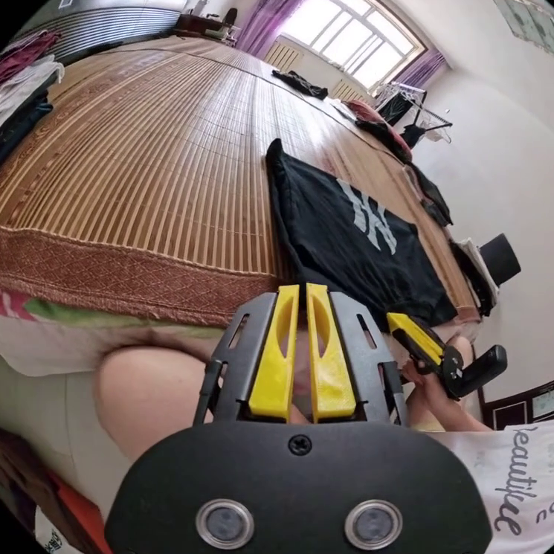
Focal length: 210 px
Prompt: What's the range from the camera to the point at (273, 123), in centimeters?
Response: Around 57.9 cm.

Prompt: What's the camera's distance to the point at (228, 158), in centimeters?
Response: Around 38.8 cm.

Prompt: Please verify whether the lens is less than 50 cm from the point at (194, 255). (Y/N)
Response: Y.

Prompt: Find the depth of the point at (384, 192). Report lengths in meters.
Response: Around 0.781 m.

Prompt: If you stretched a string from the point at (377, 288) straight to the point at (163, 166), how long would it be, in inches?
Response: Around 19.0 in.

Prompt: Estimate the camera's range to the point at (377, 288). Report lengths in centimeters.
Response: Around 43.0 cm.

